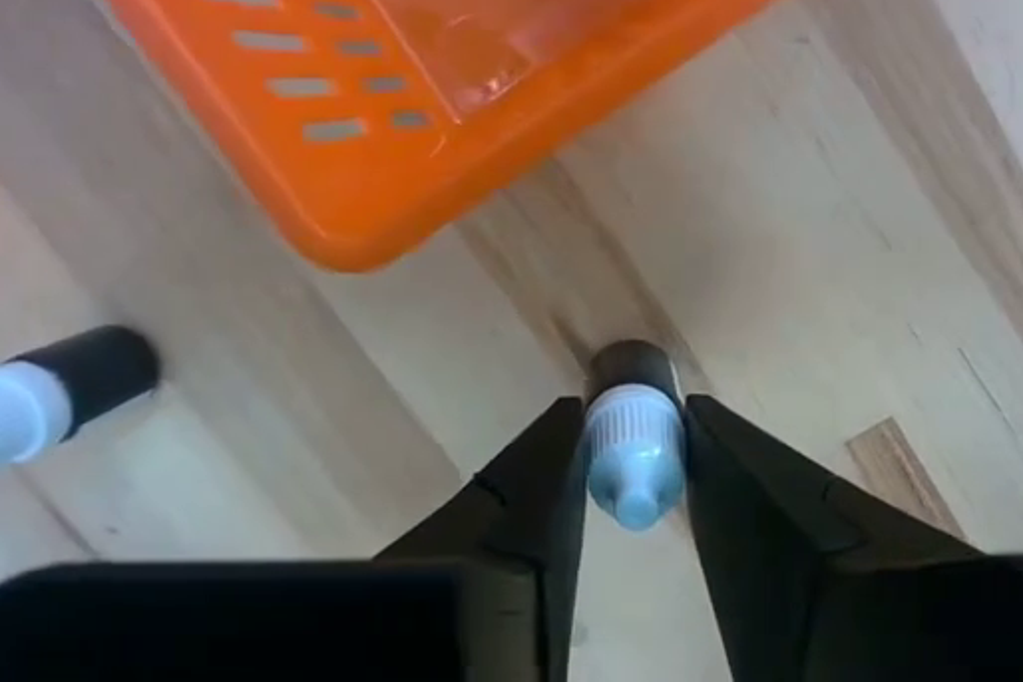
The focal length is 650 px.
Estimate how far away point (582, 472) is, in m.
0.089
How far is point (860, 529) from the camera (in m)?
0.063
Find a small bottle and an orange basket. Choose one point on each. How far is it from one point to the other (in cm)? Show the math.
Small bottle: pixel (24, 402), depth ≈ 11.6 cm
Orange basket: pixel (383, 84), depth ≈ 10.7 cm
Gap across the image ≈ 8.7 cm
Depth gap = 11.6 - 10.7 = 0.9 cm
Distance = √(gap across the image² + depth gap²) = √(8.7² + 0.9²) = 8.7 cm
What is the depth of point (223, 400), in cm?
14.8
